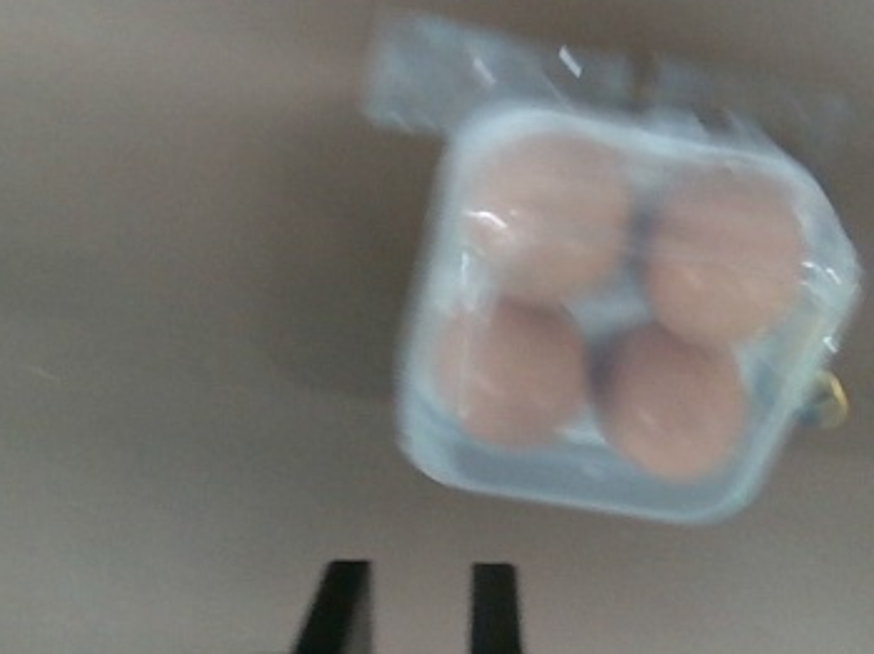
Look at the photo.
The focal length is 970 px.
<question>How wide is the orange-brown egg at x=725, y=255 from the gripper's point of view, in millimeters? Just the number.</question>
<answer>39</answer>
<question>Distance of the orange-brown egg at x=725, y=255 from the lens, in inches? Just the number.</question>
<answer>9.4</answer>
